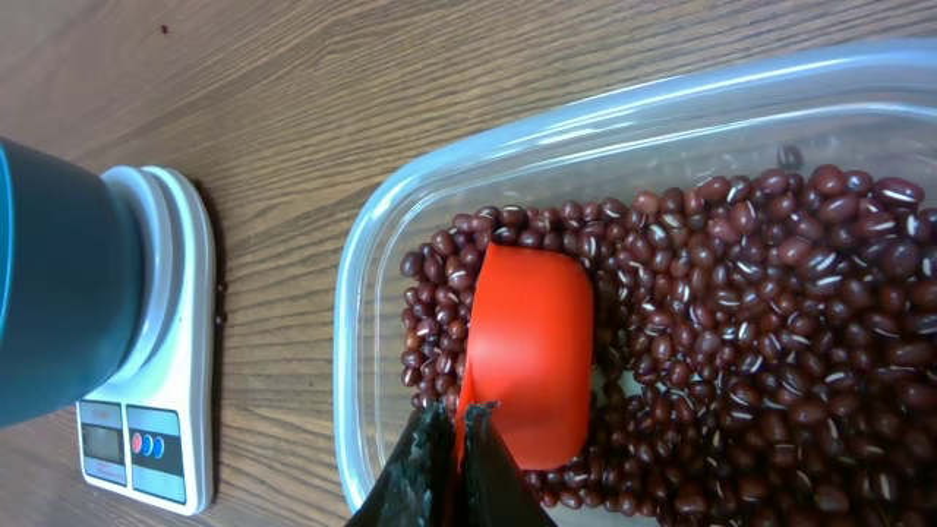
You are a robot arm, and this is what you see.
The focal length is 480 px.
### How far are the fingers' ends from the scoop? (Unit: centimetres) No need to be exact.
3

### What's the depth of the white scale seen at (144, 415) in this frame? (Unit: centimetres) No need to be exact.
30

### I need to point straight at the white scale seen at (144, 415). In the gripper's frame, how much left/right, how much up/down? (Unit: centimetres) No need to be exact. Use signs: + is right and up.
-20, -14

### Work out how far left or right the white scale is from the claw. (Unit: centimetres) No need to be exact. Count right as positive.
-20

